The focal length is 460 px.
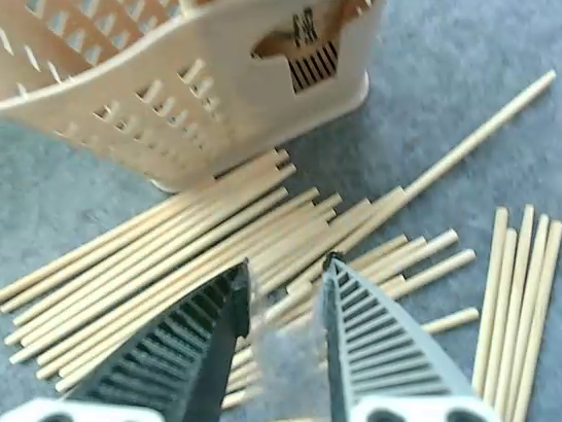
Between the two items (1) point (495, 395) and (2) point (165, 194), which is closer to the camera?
(1) point (495, 395)

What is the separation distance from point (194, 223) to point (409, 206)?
0.12m

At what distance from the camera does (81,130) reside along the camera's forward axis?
0.16 meters

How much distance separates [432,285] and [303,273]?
70 mm

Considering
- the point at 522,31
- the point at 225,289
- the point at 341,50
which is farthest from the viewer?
the point at 522,31

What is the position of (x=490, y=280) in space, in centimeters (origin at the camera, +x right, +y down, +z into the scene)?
(10.9, 3.6, 24.9)

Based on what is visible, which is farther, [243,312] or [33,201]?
[33,201]

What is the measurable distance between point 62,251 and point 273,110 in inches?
6.29

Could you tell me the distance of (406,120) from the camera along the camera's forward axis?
269 millimetres

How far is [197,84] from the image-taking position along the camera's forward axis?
168 millimetres

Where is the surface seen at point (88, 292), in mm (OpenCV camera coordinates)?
(-114, 48, 272)

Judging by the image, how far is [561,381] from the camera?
0.24 metres

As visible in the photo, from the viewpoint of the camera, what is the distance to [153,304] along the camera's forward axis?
0.27 metres

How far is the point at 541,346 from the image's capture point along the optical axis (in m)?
0.24

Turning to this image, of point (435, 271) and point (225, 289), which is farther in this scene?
point (435, 271)

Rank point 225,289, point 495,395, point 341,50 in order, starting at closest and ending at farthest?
point 225,289
point 341,50
point 495,395

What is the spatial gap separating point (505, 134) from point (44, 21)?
23.7cm

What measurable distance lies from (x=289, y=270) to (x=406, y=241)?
66 mm

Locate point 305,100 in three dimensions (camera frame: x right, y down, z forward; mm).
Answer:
(12, -56, 235)

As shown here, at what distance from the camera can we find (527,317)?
244 mm

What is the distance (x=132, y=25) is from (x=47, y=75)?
5.4 centimetres

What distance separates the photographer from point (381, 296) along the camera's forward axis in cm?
11.5

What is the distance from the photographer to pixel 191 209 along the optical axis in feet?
0.89
